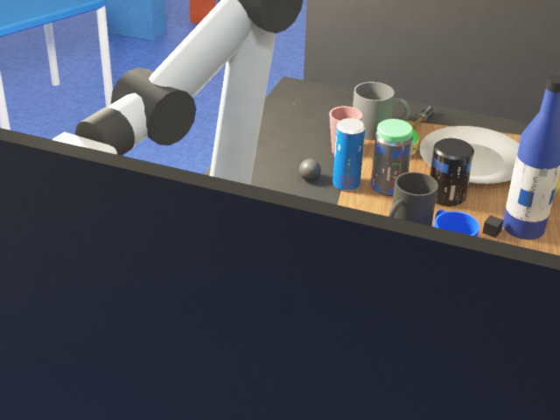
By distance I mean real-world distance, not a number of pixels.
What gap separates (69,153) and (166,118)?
1.105ft

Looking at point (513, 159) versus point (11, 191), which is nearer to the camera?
point (11, 191)

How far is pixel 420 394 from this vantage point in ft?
2.933

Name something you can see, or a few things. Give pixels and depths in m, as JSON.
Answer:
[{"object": "ball", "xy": [310, 170], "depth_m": 1.727}, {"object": "block", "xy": [493, 226], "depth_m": 1.609}]

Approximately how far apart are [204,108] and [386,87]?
142.2cm

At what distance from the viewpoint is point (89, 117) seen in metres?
1.167

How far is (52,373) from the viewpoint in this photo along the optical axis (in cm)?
109.0

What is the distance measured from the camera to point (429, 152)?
182.6 cm

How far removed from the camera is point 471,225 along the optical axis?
153.8 cm

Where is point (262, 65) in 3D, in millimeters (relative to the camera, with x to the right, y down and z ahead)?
(-23, -199, 1237)

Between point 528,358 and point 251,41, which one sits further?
point 251,41

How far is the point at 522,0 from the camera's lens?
2.014 meters

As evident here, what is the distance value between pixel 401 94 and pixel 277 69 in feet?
4.268

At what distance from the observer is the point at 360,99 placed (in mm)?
1845

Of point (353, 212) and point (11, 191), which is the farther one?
point (11, 191)

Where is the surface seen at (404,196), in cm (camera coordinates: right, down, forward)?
(21.3, -2.3, 154.5)

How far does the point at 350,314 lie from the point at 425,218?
728 mm

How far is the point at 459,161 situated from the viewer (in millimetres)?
1635
